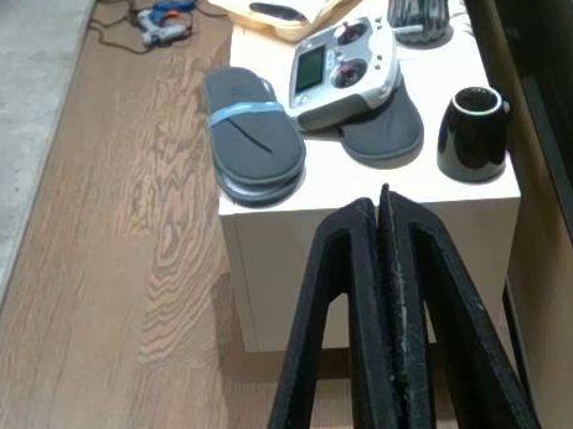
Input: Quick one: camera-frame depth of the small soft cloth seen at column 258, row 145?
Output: 103.4 cm
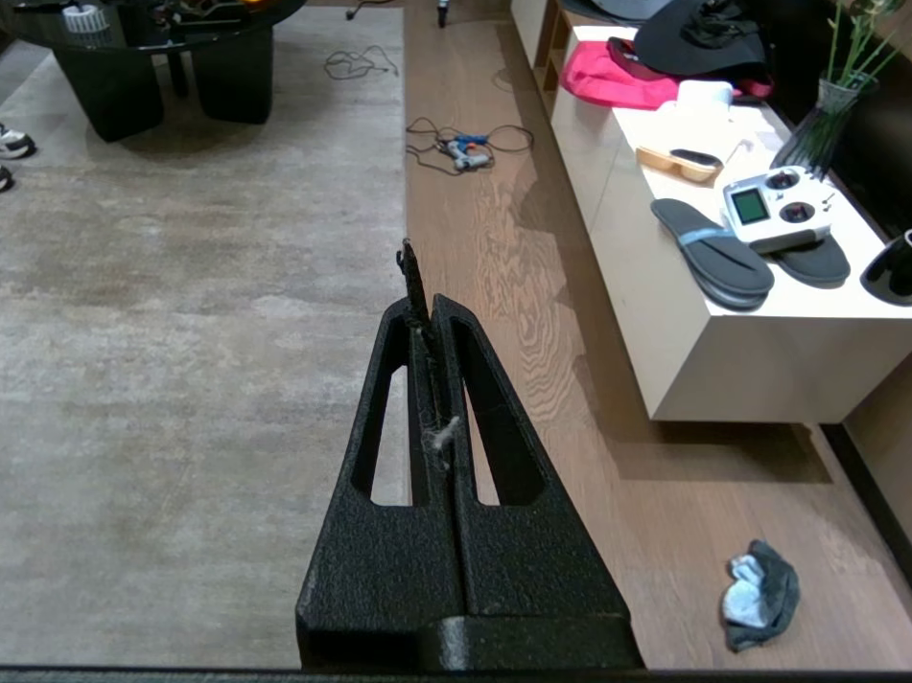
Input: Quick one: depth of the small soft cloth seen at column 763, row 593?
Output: 105.9 cm
